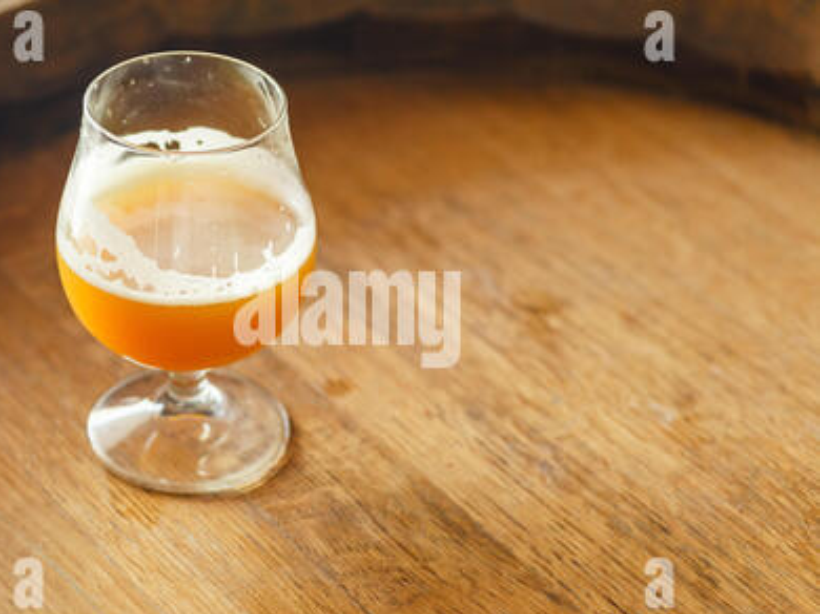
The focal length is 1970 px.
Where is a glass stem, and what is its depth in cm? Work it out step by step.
Pixel: (192, 394)
Endpoints: (165, 390), (223, 400)
Size in pixels = sqrt((223 - 165)^2 + (400 - 390)^2) = 59 px
True size ≈ 2.2 cm
Depth = focal length * true size / size in pixels = 1970 * 2.2 / 59 = 73.5 cm
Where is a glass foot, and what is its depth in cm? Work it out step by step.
Pixel: (190, 432)
Endpoints: (89, 427), (289, 436)
Size in pixels = sqrt((289 - 89)^2 + (436 - 427)^2) = 200 px
True size ≈ 7.2 cm
Depth = focal length * true size / size in pixels = 1970 * 7.2 / 200 = 70.9 cm
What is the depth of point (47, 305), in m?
0.75
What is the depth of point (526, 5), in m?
0.86
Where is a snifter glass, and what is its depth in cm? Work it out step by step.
Pixel: (183, 261)
Endpoints: (183, 55), (188, 493)
Size in pixels = sqrt((188 - 183)^2 + (493 - 55)^2) = 438 px
True size ≈ 14.9 cm
Depth = focal length * true size / size in pixels = 1970 * 14.9 / 438 = 67.0 cm
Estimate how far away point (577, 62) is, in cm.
87.4
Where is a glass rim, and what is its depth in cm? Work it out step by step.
Pixel: (186, 152)
Endpoints: (83, 106), (287, 106)
Size in pixels = 287 - 83 = 204 px
True size ≈ 6.7 cm
Depth = focal length * true size / size in pixels = 1970 * 6.7 / 204 = 64.7 cm
